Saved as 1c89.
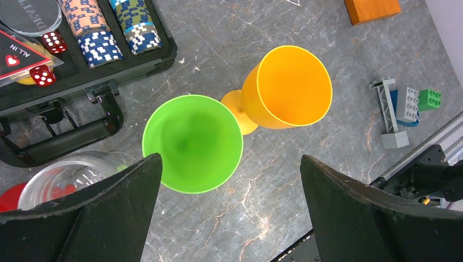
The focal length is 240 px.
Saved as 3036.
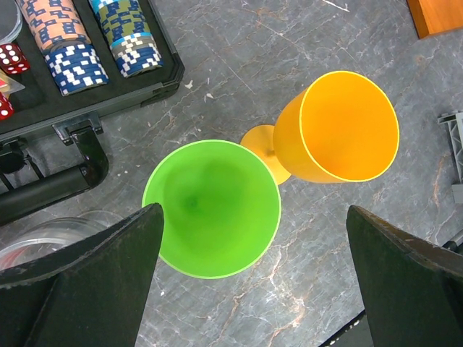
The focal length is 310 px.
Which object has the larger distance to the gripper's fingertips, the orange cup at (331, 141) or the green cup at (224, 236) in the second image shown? orange cup
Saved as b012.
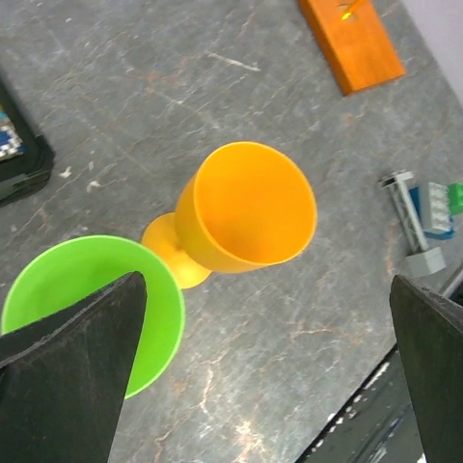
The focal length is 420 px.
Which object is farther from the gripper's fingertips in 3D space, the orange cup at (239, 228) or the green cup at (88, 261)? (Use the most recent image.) orange cup
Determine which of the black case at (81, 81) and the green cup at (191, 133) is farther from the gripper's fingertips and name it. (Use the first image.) black case
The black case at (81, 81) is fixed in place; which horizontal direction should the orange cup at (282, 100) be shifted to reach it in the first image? left
